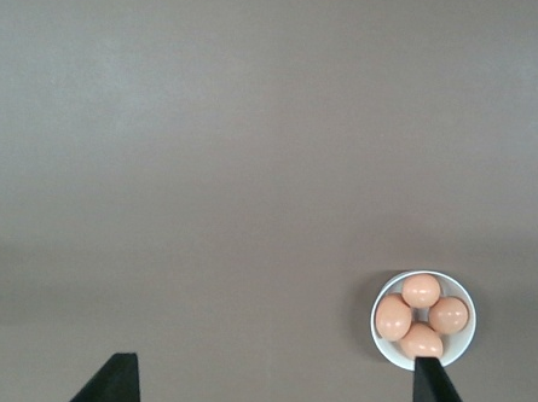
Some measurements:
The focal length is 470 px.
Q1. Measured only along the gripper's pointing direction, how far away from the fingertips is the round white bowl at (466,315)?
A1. 0.353 m

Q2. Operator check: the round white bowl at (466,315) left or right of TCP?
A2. right

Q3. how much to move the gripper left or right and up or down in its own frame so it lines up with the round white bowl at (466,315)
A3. 0.190 m right, 0.118 m down

